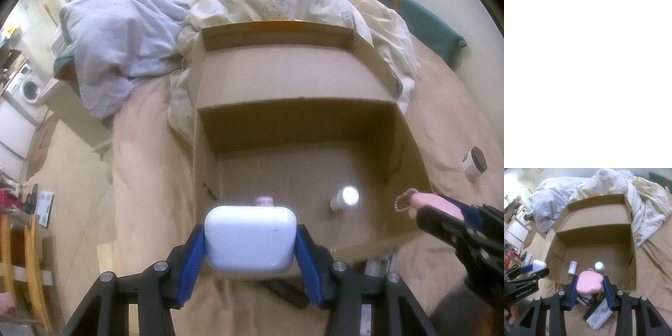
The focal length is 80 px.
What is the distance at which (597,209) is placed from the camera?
12.04 inches

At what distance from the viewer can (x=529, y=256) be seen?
53.87 inches

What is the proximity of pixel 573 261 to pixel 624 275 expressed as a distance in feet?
0.623

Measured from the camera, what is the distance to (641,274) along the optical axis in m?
0.212

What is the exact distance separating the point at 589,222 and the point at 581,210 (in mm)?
143

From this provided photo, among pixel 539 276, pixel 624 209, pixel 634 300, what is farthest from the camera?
pixel 624 209

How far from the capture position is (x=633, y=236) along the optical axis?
0.178 metres

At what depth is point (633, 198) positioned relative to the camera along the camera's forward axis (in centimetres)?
25.0

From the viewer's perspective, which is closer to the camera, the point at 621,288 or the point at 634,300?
the point at 634,300

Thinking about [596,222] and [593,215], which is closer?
[596,222]

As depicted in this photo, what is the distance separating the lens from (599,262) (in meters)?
0.238

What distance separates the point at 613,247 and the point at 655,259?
16.6 centimetres

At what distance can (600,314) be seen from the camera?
177 mm

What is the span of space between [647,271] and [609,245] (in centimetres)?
17.1

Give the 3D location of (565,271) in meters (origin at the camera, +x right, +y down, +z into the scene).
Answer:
(-0.093, 0.080, 0.320)

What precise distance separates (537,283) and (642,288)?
0.897ft

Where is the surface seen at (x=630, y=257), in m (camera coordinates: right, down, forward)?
(0.135, 0.017, 0.232)

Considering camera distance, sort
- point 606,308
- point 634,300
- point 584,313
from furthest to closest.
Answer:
point 584,313
point 606,308
point 634,300

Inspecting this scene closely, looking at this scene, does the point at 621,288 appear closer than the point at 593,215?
Yes

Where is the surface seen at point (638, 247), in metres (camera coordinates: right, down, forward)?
(0.191, -0.020, 0.261)

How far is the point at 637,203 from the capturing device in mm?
259

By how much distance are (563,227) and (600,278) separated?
10.43 inches

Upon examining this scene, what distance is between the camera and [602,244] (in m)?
0.318
